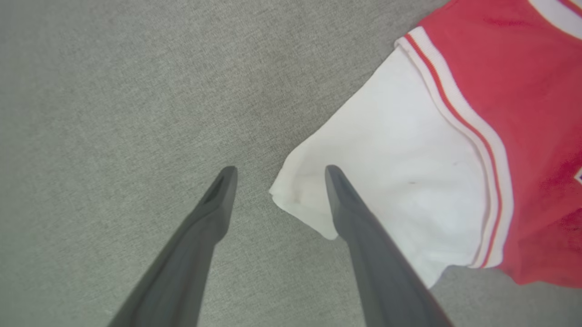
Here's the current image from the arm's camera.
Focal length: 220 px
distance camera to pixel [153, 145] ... 15.5 centimeters
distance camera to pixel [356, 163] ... 15.0 centimeters
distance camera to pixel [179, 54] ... 15.3 centimeters
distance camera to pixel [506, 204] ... 14.5 centimeters
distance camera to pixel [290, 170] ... 15.0 centimeters
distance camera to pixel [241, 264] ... 15.6 centimeters
